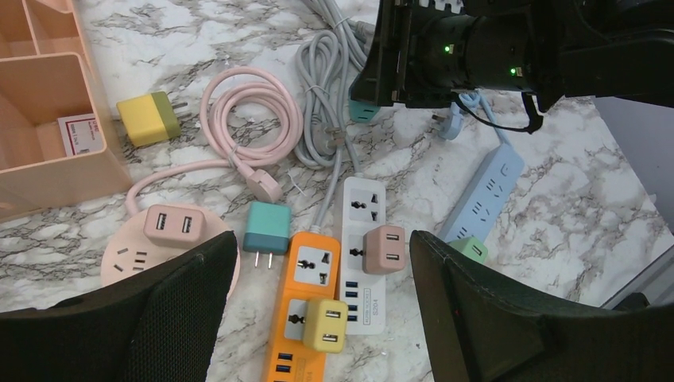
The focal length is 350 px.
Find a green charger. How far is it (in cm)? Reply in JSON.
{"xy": [268, 226], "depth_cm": 32.7}
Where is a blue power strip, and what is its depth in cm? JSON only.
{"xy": [474, 215], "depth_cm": 41.1}
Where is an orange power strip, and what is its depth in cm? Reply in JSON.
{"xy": [293, 362], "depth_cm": 29.6}
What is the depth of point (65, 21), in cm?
30.9
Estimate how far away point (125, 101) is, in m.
0.318
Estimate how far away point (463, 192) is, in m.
0.451
